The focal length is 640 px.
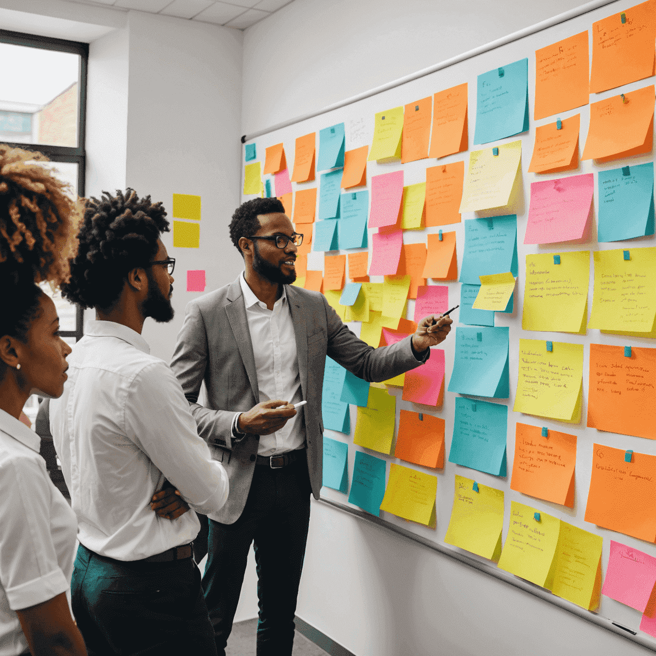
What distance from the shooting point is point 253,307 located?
82.9 inches

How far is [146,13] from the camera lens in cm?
293

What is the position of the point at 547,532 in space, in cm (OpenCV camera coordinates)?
(57, 53, 167)

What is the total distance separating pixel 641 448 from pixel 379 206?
1.14 metres

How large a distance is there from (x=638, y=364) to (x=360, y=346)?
0.92 meters

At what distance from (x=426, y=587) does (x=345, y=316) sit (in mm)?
975

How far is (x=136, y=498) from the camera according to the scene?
1263 millimetres

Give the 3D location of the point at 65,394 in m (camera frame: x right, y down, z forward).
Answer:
(-0.53, 0.13, 1.29)

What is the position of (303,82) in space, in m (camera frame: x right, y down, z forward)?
(-0.10, -1.03, 2.68)

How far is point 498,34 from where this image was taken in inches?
71.4

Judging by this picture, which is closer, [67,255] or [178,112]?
[67,255]

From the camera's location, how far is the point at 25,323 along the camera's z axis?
0.89m

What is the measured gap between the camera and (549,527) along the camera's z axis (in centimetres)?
167

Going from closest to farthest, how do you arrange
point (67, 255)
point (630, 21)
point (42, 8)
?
point (67, 255)
point (630, 21)
point (42, 8)

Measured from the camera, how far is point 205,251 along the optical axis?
312cm

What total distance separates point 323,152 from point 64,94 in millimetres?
1568

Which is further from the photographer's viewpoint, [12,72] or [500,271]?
[12,72]

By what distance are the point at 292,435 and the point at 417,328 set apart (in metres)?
0.52

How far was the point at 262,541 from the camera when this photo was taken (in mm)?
2117

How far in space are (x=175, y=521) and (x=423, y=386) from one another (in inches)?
38.2

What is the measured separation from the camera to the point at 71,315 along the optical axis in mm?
3201

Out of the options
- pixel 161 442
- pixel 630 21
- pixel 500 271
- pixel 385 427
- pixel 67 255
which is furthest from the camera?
pixel 385 427

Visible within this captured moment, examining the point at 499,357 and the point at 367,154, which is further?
the point at 367,154
